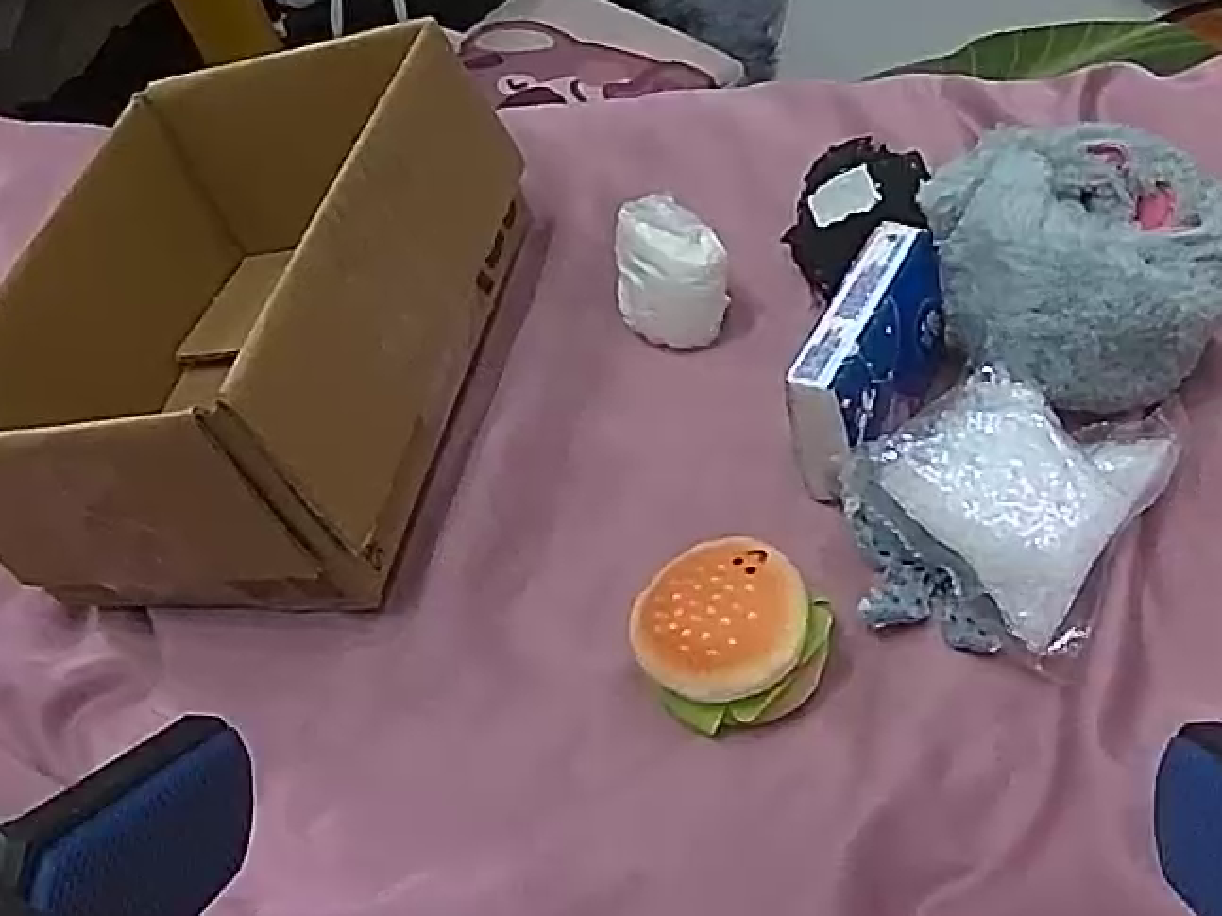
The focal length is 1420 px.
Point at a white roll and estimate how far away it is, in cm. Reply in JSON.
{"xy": [673, 274], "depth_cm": 47.6}
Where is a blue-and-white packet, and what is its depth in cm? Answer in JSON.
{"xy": [867, 337], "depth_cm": 41.1}
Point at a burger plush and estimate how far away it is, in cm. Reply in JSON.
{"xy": [729, 639], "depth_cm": 37.3}
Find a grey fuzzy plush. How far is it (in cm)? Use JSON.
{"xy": [1094, 271], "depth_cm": 38.4}
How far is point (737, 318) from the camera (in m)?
0.503
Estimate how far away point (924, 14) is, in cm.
141.2
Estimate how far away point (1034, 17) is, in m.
1.357
